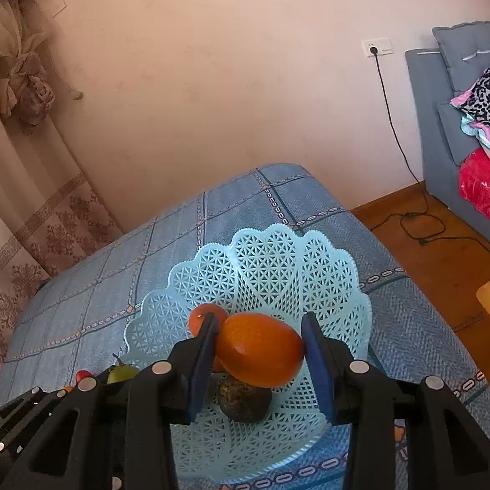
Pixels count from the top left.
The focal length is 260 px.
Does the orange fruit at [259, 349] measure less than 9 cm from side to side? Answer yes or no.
Yes.

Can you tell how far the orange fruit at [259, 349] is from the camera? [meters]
Roughly 0.101 m.

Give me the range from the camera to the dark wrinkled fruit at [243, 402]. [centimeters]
Estimated at 15.6 cm.

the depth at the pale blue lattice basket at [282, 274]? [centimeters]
It's 23.5 cm away.

